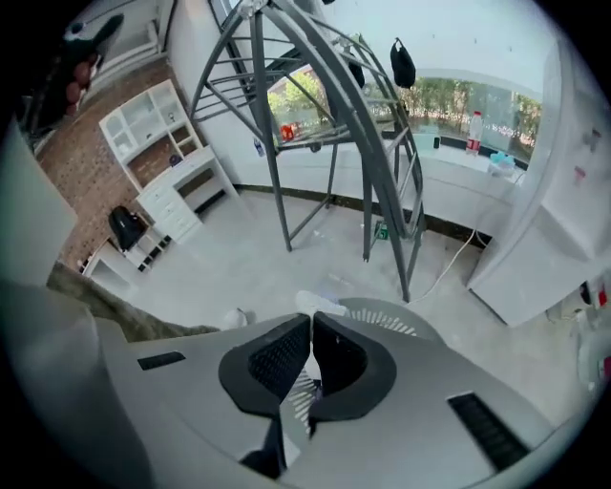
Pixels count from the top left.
Let me know the depth of the laundry basket located at (401,320). Give it in cm. Leave out the unit.
Answer: 25.6
Let me know the depth of the spot at (233,123). Give it in cm. Leave out the unit.
Answer: 111.4
Let me know the depth of the spot at (387,158). Give it in cm. Leave out the unit.
Answer: 21.8
Let me know the depth of the spot at (249,299). Give it in cm. Leave out the unit.
Answer: 68.9
